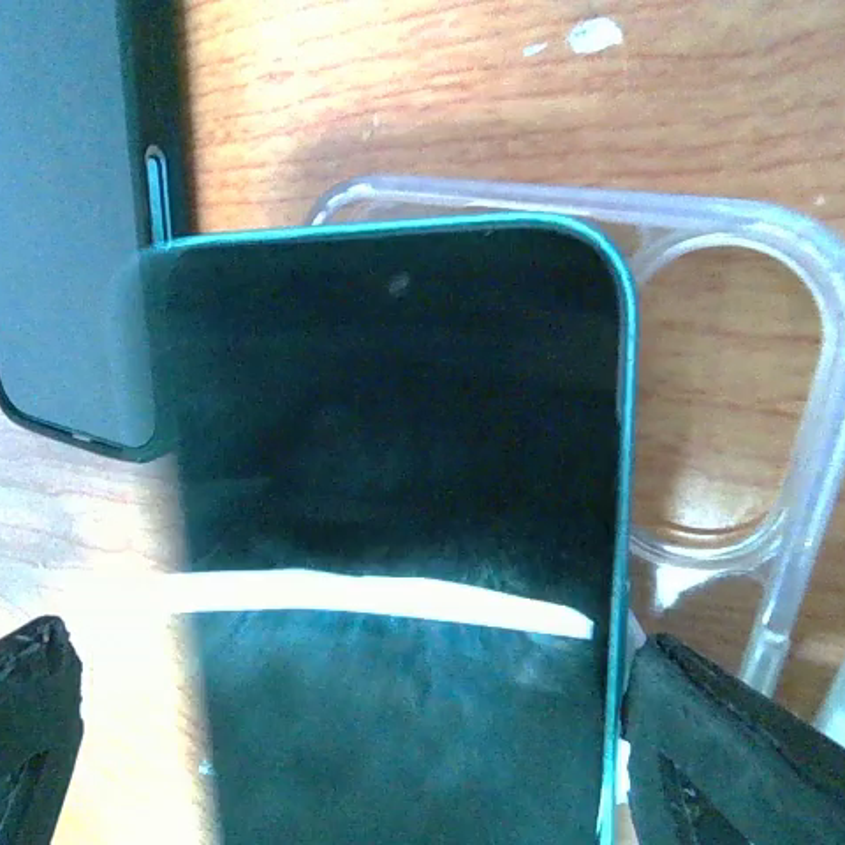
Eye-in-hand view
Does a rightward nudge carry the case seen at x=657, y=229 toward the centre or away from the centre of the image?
away from the centre

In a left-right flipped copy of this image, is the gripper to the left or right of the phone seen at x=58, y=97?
left

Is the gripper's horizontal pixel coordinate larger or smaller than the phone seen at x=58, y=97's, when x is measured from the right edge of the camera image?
smaller

